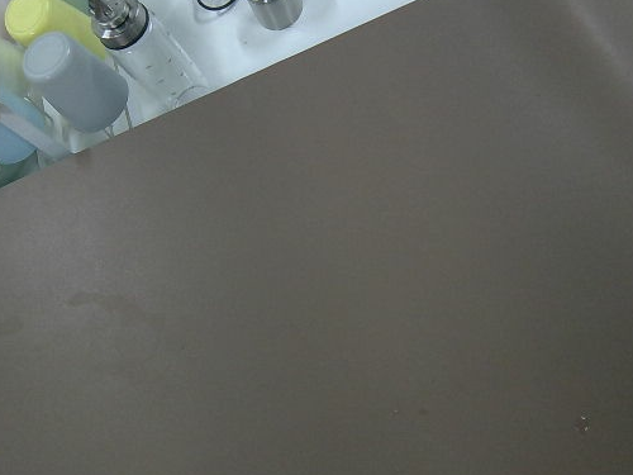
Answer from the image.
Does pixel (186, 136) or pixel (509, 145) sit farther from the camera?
pixel (186, 136)
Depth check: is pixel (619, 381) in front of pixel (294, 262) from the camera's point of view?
Yes.
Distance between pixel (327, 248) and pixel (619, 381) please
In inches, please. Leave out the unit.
9.2
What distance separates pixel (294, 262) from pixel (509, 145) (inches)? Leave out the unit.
7.8
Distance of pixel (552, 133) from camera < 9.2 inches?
No.
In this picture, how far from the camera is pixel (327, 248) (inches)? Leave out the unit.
19.2
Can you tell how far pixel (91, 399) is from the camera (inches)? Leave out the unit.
19.8
